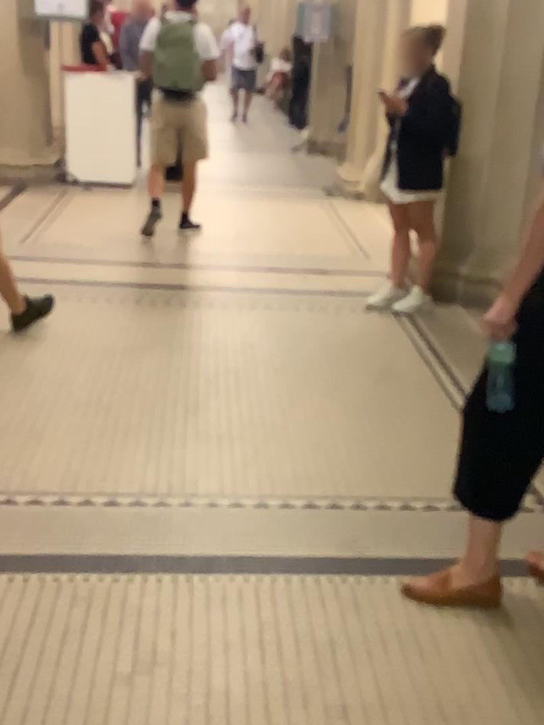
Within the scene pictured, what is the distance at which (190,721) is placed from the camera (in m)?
2.32

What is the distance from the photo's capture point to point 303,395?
174 inches

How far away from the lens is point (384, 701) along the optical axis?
2.43m

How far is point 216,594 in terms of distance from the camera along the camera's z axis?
288 centimetres

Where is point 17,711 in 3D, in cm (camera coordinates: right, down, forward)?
(-55, 76, 233)

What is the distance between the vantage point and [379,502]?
11.4ft

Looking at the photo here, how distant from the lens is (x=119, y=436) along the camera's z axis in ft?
12.9

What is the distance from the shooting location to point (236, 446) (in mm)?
3865

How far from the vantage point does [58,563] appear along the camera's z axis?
2992 mm

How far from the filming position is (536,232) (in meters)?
2.63
